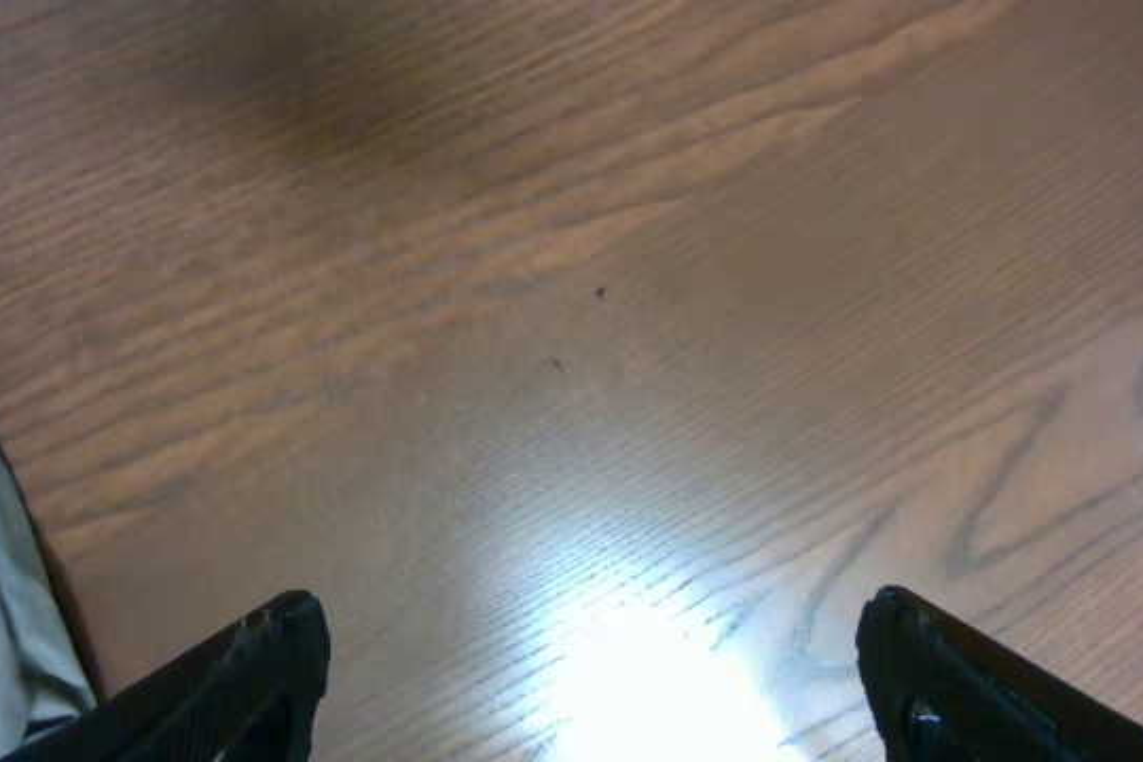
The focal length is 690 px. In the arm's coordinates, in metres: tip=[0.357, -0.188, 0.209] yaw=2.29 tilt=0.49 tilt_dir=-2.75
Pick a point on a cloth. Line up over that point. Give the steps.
Cloth: at (1, 680)
Where the gripper would land: (510, 460)
Error right in the picture ≈ -0.182 m
Error up in the picture ≈ -0.073 m
Picture right, in the arm's axes = (cos(yaw), sin(yaw)) = (cos(2.29), sin(2.29)) = (-0.659, 0.752)
Picture up, in the arm's axes = (-sin(yaw), cos(yaw)) = (-0.752, -0.659)
Move = error right · picture right + error up · picture up = -0.182 · (-0.659, 0.752) + (-0.073) · (-0.752, -0.659) = (0.175, -0.089) m
New position = tip + move = (0.357, -0.188) + (0.175, -0.089) = (0.532, -0.277) m
Distance to move = √(0.175² + (-0.089)²) = 0.196 m
Lined up before the move (within 0.02 m)? 0.196 ≥ 0.02, so no
